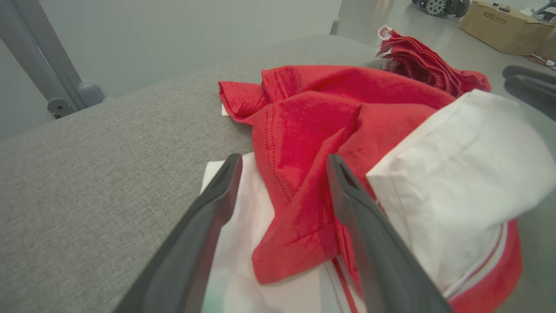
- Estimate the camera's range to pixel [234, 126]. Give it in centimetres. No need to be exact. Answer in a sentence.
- From where the picture was taken, pixel [234, 126] is about 21 centimeters away.
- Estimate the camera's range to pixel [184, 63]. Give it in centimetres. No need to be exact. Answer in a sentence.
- From where the picture was taken, pixel [184, 63] is about 57 centimeters away.
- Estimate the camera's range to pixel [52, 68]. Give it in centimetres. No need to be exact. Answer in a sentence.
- From where the picture was taken, pixel [52, 68] is about 38 centimeters away.
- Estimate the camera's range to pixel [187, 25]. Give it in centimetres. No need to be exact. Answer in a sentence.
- From where the picture was taken, pixel [187, 25] is about 52 centimeters away.
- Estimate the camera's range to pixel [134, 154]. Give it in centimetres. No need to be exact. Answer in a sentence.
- From where the picture was taken, pixel [134, 154] is about 17 centimeters away.
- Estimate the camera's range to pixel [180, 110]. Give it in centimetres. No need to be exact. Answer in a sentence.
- From where the picture was taken, pixel [180, 110] is about 22 centimeters away.
